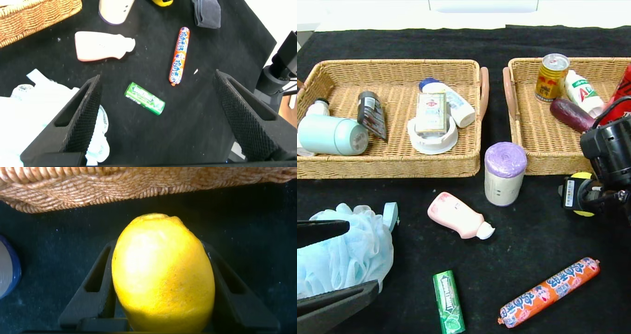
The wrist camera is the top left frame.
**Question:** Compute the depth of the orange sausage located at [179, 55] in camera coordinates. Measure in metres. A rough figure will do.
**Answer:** 0.35 m

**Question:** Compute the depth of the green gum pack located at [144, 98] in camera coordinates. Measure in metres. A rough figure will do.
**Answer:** 0.29 m

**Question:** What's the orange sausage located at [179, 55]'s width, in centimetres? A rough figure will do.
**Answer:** 3 cm

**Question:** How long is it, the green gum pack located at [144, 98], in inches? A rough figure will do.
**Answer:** 3 in

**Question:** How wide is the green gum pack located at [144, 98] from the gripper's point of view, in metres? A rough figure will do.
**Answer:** 0.03 m

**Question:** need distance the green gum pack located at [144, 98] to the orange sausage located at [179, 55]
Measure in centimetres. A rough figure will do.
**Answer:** 14 cm

